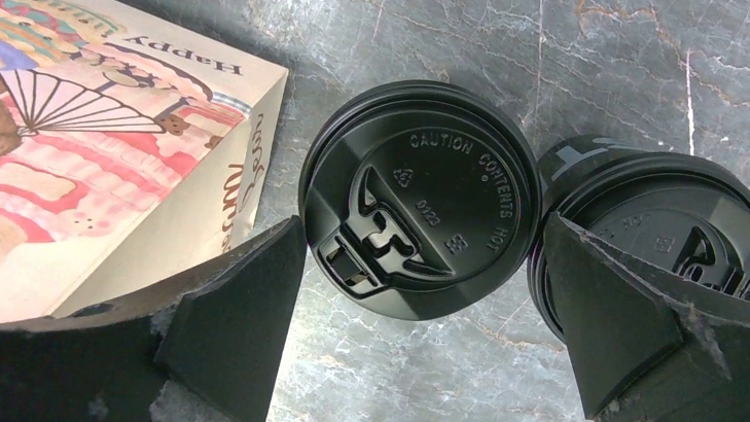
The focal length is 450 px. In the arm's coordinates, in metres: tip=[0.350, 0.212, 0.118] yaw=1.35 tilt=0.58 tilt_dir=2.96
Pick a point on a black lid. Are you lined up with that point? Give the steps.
Black lid: at (420, 187)
Where the gripper would land: (424, 220)
Offset right in the image ≈ -0.002 m
Offset up in the image ≈ 0.012 m
Image right, in the arm's axes = (cos(yaw), sin(yaw)) = (cos(1.35), sin(1.35)) = (0.219, 0.976)
Image up, in the arm's axes = (-sin(yaw), cos(yaw)) = (-0.976, 0.219)
Move = offset right × image right + offset up × image up = -0.002 × (0.219, 0.976) + 0.012 × (-0.976, 0.219) = (-0.012, 0.001) m
Target = tip + move = (0.350, 0.212) + (-0.012, 0.001) = (0.338, 0.213) m
Length of the move = √((-0.012)² + 0.001²) = 0.012 m
Lined up (within 0.02 m)? 0.012 < 0.02, so yes
